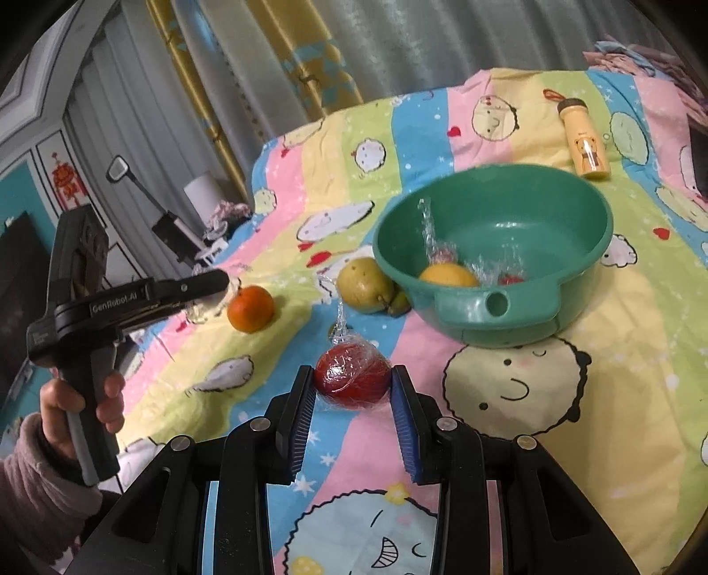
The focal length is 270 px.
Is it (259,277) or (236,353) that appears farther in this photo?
(259,277)

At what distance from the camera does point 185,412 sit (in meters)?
0.256

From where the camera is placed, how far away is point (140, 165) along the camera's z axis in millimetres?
1214

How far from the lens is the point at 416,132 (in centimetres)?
45.8

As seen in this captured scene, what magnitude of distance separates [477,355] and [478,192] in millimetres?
189

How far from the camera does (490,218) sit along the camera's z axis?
0.273 metres

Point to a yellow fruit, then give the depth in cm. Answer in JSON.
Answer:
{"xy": [447, 274], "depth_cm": 19.5}

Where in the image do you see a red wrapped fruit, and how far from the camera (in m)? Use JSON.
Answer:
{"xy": [352, 374], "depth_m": 0.111}

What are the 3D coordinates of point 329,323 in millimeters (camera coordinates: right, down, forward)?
(-23, 22, 289)

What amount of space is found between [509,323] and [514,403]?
0.208 feet

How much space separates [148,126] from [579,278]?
190.4cm

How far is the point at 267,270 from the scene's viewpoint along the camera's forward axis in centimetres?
46.9

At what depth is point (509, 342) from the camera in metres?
0.162

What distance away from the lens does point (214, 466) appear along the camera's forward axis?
0.206ft

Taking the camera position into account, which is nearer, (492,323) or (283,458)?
(283,458)

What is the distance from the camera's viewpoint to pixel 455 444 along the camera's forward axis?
6.7cm

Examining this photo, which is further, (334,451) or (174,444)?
(334,451)

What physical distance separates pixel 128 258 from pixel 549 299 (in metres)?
2.771

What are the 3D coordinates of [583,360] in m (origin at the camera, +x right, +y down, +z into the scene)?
(0.158, 0.040, 0.133)
